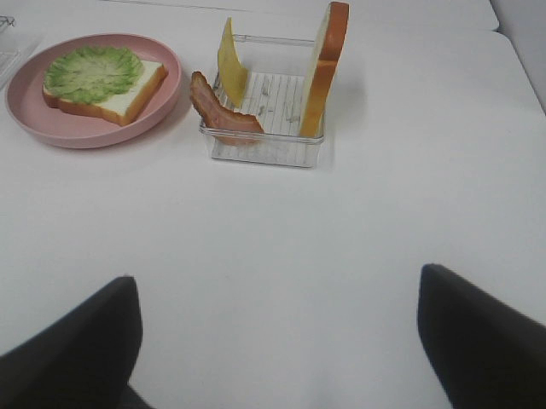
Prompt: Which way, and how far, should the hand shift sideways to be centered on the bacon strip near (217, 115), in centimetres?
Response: 5.4 centimetres to the left

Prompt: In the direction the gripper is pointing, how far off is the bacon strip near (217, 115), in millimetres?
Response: 368 millimetres

